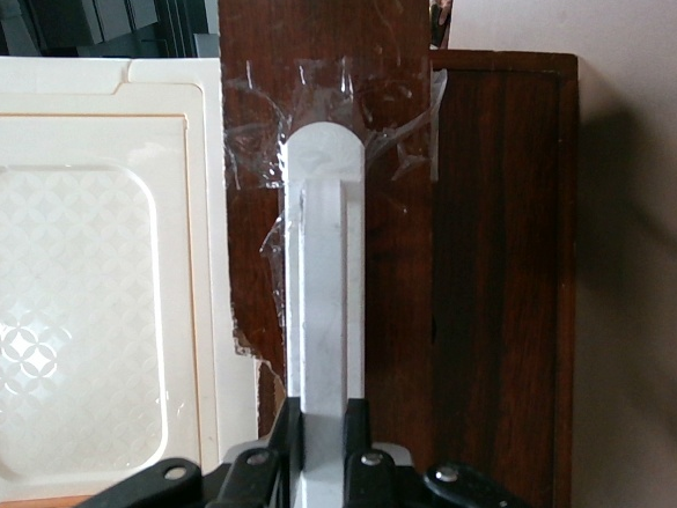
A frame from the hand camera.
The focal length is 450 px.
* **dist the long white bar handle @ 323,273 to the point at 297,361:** 3.8 centimeters
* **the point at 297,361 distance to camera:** 15.5 centimeters
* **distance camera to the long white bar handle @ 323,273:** 13.4 centimeters
